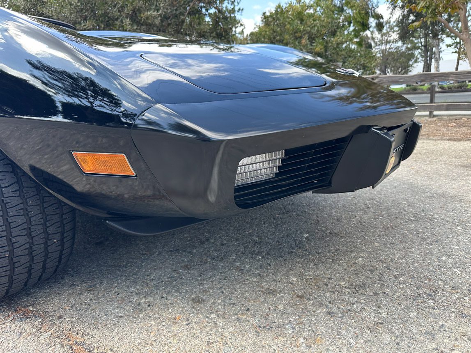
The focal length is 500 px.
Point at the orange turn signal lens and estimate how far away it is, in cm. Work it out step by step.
Position in the image: (103, 163)
Opposite edges: (73, 157), (132, 168)
Apparent span = sqrt((132 - 73)^2 + (168 - 157)^2) = 60 px
True span: about 16.6 cm
Depth = focal length * true span / apparent span = 500 * 16.6 / 60 = 138.3 cm
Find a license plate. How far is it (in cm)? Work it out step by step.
Position in the image: (397, 147)
Opposite edges: (388, 174), (404, 125)
Apparent span = sqrt((404 - 388)^2 + (174 - 125)^2) = 52 px
True span: about 18.1 cm
Depth = focal length * true span / apparent span = 500 * 18.1 / 52 = 174.0 cm
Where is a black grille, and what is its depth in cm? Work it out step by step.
Position in the image: (295, 173)
Opposite edges: (237, 205), (349, 140)
Apparent span = sqrt((349 - 237)^2 + (205 - 140)^2) = 129 px
True span: about 40.8 cm
Depth = focal length * true span / apparent span = 500 * 40.8 / 129 = 158.1 cm
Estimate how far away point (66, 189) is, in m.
1.472
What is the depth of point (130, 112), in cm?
134.5
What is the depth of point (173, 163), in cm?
134.4
